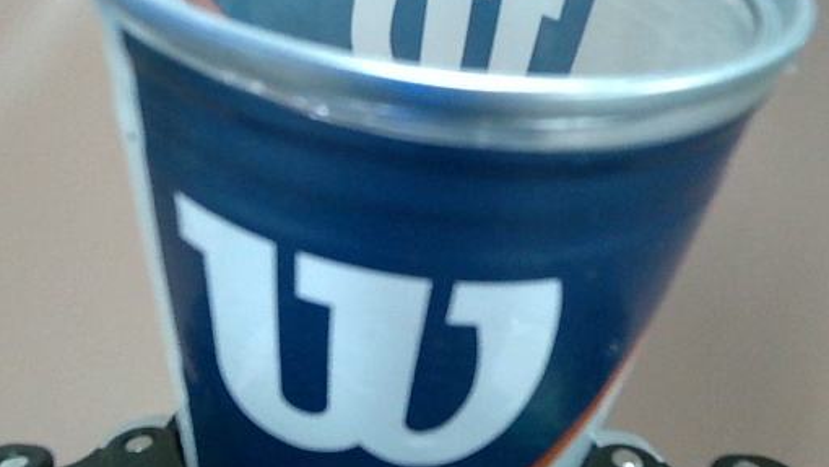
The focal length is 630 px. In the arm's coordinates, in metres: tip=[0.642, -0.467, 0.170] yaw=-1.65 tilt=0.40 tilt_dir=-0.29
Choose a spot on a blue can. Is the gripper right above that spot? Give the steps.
Blue can: at (431, 243)
Spot straight below the gripper: (380, 406)
Offset right in the image ≈ 0.004 m
Offset up in the image ≈ 0.023 m
Image right, in the arm's axes = (cos(yaw), sin(yaw)) = (cos(-1.65), sin(-1.65)) = (-0.079, -0.997)
Image up, in the arm's axes = (-sin(yaw), cos(yaw)) = (0.997, -0.079)
Move = offset right · image right + offset up · image up = 0.004 · (-0.079, -0.997) + 0.023 · (0.997, -0.079) = (0.023, -0.006) m
Target = tip + move = (0.642, -0.467) + (0.023, -0.006) = (0.665, -0.473) m
Length of the move = √(0.023² + (-0.006)²) = 0.024 m
Lined up (within 0.02 m)? 0.024 ≥ 0.02, so no
